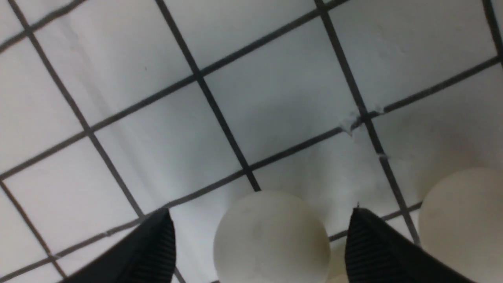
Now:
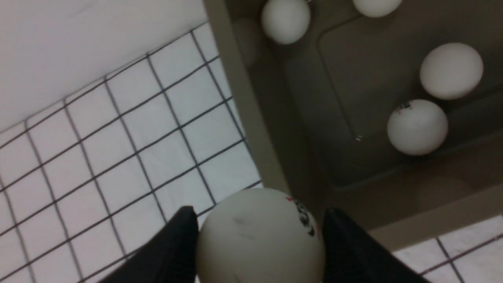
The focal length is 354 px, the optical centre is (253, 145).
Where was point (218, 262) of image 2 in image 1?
moved
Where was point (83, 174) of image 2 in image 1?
out of view
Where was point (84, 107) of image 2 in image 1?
out of view
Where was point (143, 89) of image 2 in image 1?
out of view
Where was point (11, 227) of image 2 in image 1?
out of view
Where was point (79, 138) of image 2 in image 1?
out of view
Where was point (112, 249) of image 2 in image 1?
out of view
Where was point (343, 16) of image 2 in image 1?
out of view
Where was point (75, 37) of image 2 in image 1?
out of view
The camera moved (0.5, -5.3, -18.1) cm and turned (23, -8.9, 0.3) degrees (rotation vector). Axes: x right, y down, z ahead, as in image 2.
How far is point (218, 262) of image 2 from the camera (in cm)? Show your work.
Match in image 1: it moved, so can't triangulate
Depth ≈ 9.3 cm
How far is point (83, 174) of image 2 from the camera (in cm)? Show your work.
Match in image 1: out of view, so can't triangulate
Depth ≈ 35.1 cm
